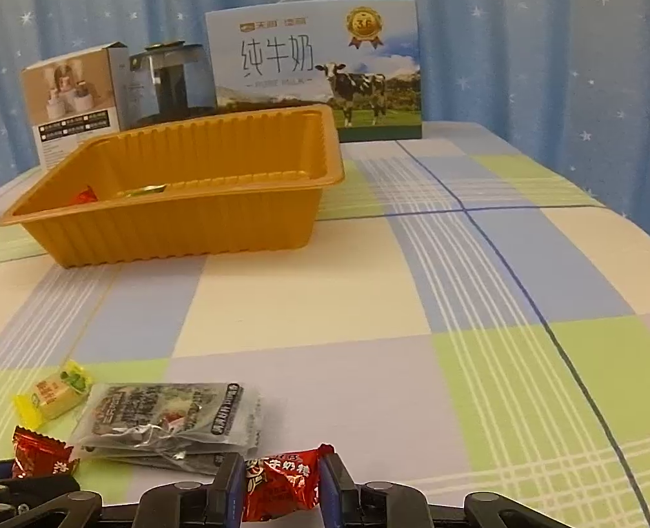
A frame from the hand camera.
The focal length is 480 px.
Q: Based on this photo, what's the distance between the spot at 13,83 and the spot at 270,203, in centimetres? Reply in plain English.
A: The estimated distance from the spot at 270,203 to the spot at 13,83 is 110.7 cm.
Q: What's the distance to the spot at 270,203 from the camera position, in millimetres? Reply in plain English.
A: The distance between the lens and the spot at 270,203 is 337 mm.
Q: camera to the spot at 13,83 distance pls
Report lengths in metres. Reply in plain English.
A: The z-distance from the camera to the spot at 13,83 is 1.007 m.
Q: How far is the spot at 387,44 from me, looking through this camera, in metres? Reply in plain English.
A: In camera coordinates, the spot at 387,44 has a depth of 0.604 m.
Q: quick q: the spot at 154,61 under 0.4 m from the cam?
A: no
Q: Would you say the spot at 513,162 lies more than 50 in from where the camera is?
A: no
